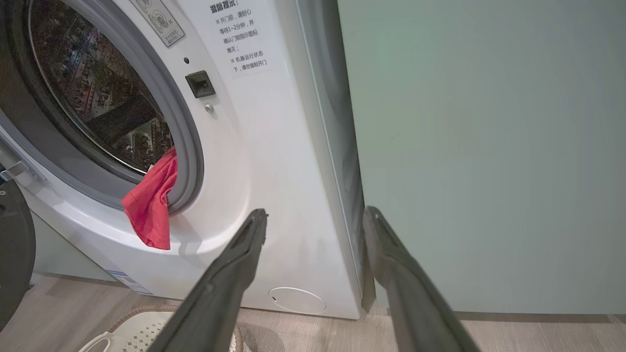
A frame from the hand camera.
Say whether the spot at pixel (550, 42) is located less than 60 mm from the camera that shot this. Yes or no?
No.

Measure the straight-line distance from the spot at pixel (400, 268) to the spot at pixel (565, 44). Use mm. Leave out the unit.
200

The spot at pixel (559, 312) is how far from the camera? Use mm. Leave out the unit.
342

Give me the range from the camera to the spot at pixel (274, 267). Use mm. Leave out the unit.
387

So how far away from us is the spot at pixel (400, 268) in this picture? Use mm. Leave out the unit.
75

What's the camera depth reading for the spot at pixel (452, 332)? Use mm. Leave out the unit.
56

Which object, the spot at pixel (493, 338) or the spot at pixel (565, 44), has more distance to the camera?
spot at pixel (493, 338)

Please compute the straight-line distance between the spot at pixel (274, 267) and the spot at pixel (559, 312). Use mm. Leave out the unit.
445

